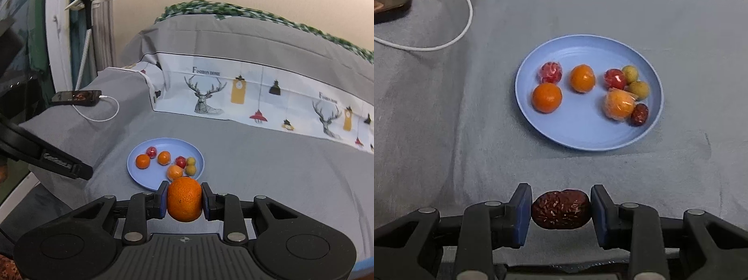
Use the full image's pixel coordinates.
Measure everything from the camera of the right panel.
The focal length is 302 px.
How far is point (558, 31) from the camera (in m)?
0.496
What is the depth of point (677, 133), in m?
0.386
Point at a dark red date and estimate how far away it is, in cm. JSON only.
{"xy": [559, 209], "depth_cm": 13.4}
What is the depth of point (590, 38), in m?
0.451
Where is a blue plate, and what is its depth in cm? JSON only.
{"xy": [572, 138], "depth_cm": 37.8}
